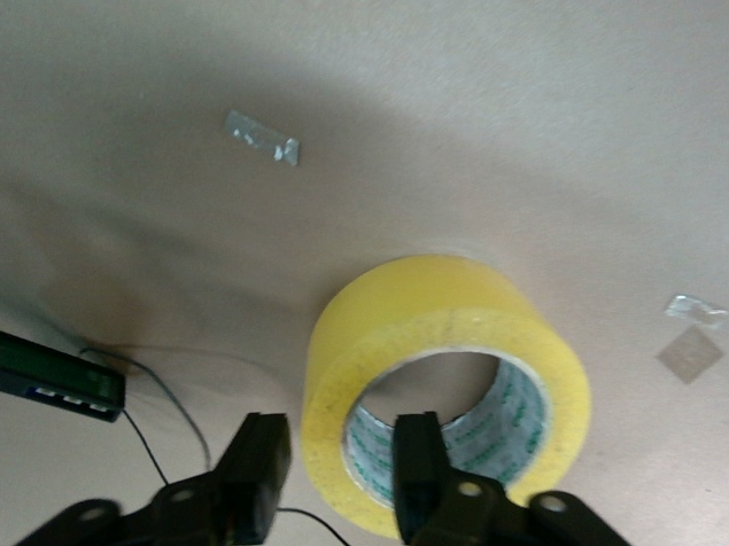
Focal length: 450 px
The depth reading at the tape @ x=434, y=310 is 14 centimetres.
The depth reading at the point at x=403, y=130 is 17 centimetres.
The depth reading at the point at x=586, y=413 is 16 centimetres.
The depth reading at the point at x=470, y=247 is 19 centimetres.
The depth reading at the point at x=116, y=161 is 16 centimetres.
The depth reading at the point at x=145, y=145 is 16 centimetres.
